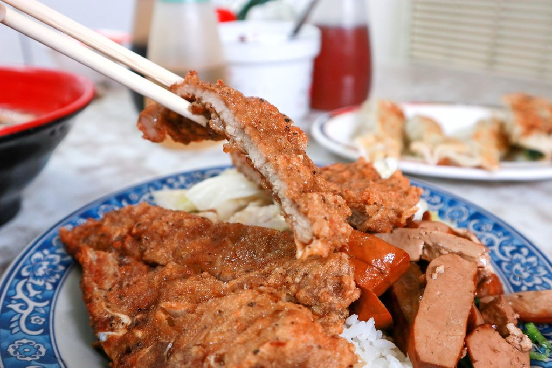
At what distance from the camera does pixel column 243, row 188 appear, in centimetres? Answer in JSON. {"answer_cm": 35.6}
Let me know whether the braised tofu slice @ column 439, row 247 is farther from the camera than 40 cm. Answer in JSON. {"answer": false}
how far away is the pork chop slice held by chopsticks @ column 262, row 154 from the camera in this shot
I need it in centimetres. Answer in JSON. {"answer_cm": 24.3}
